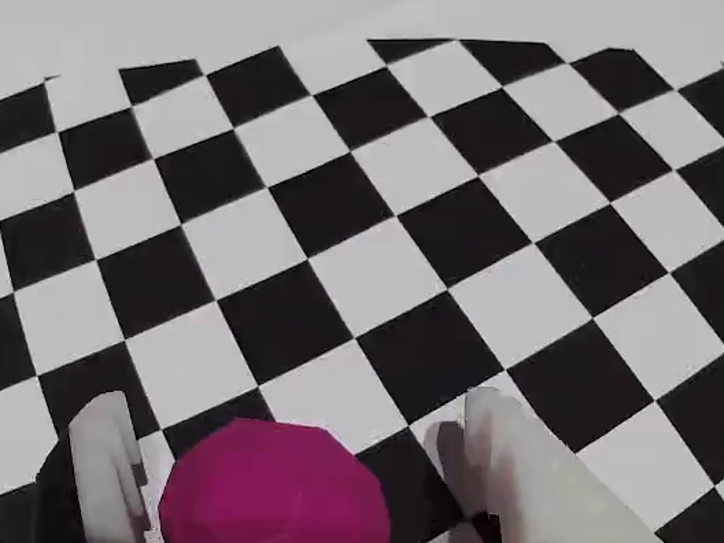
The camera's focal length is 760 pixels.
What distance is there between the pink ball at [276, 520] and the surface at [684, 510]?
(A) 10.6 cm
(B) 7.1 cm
B
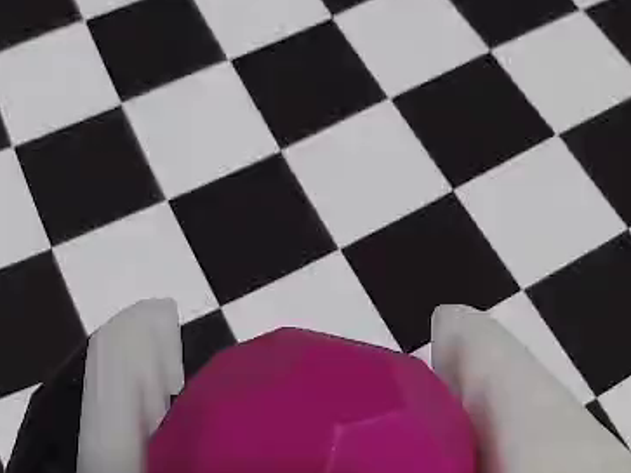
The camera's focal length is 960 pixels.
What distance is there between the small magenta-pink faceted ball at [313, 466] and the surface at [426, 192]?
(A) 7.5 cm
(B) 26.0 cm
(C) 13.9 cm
A
